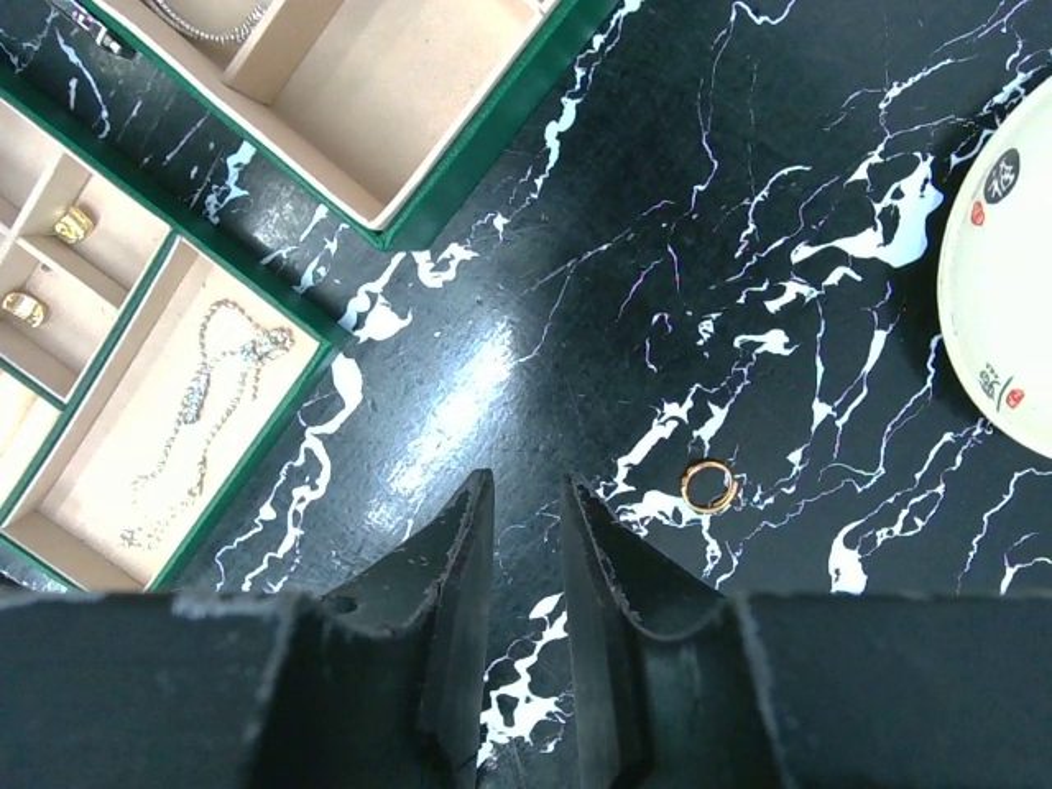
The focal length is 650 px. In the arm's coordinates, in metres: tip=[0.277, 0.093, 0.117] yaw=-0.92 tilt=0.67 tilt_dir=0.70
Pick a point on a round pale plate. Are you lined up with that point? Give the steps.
Round pale plate: pixel (995, 262)
Where the gripper would land, going straight down: (540, 396)
Gap right in the picture ≈ 0.165 m
Gap up in the picture ≈ 0.050 m
Picture right, in the arm's axes = (cos(yaw), sin(yaw)) = (cos(-0.92), sin(-0.92)) = (0.606, -0.796)
Picture up, in the arm's axes = (-sin(yaw), cos(yaw)) = (0.796, 0.606)
Move = gap right × picture right + gap up × picture up = 0.165 × (0.606, -0.796) + 0.050 × (0.796, 0.606) = (0.140, -0.101) m
New position = tip + move = (0.277, 0.093) + (0.140, -0.101) = (0.417, -0.008) m
Distance to move = √(0.140² + (-0.101)²) = 0.173 m
Lined up (within 0.02 m)? 0.173 ≥ 0.02, so no
